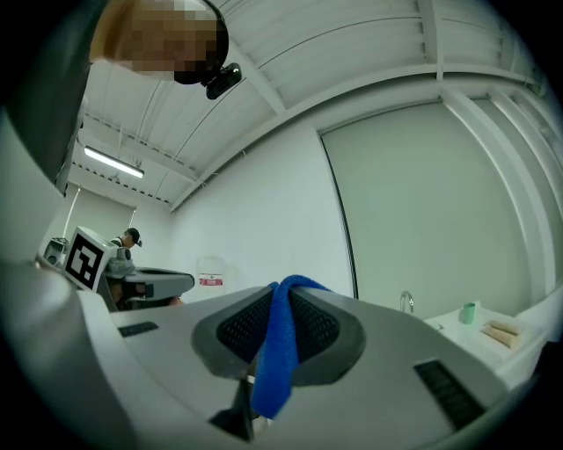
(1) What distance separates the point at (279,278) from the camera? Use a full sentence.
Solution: Measured from the camera, the point at (279,278) is 94.3cm away.
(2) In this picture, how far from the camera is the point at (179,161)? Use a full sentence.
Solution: The estimated depth of the point at (179,161) from the camera is 188.8cm.
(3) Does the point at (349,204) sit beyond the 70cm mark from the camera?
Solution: yes
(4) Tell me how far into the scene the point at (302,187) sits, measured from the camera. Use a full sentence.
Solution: In this image, the depth of the point at (302,187) is roughly 106.5cm.
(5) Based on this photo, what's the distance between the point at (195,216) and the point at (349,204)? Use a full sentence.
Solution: In the real scene, the point at (195,216) and the point at (349,204) are separated by 240.7cm, point to point.
